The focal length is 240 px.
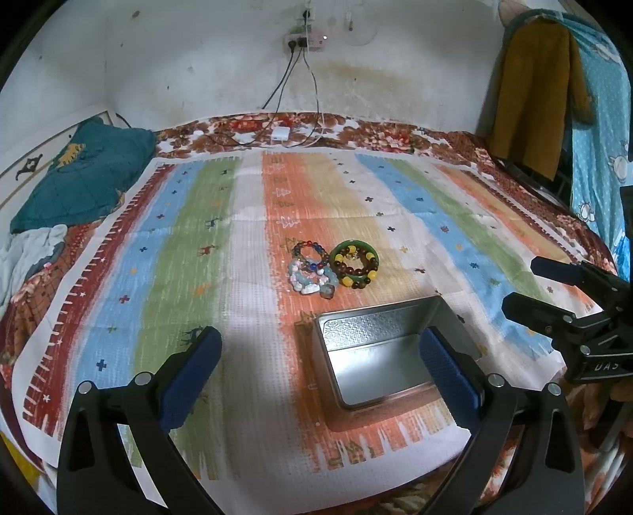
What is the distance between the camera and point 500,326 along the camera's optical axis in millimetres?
284

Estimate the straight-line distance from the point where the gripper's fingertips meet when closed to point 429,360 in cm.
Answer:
6.1

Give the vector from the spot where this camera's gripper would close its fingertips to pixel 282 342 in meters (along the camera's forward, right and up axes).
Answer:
(0.126, -0.043, -0.055)

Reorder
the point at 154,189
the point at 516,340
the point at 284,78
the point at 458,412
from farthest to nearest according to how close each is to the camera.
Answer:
the point at 284,78 → the point at 154,189 → the point at 516,340 → the point at 458,412

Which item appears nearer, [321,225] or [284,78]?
[321,225]

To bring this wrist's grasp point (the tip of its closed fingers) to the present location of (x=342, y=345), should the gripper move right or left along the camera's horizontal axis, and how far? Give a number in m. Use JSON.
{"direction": "right", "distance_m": 0.023}

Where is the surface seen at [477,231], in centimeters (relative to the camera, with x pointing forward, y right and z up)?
(49.7, 37.8, 7.3)

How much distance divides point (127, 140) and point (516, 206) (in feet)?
4.83

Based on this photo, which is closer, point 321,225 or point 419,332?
point 419,332

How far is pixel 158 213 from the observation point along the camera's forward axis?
17.09 inches

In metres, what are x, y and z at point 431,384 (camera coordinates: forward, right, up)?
(0.162, 0.088, -0.098)

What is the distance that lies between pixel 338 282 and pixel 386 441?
21.7 cm

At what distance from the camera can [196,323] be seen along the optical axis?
0.26m

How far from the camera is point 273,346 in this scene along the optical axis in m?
0.25

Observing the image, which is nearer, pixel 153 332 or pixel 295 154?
pixel 153 332

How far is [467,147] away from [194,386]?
1395 mm

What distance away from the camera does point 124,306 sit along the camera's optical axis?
0.25m

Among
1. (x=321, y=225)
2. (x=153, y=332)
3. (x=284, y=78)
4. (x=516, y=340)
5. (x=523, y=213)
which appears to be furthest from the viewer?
(x=284, y=78)

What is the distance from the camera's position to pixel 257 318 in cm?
27.7

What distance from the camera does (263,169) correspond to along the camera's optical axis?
2.027 feet

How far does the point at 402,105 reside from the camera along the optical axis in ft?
3.31

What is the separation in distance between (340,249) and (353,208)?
0.16m

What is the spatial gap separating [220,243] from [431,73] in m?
1.31

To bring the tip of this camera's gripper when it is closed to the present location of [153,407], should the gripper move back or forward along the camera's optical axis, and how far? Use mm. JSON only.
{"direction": "back", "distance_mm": 79}

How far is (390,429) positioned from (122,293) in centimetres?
38.7

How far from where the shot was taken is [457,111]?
103.7cm

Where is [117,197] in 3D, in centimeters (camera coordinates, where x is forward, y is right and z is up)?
(43.1, -50.7, 15.9)
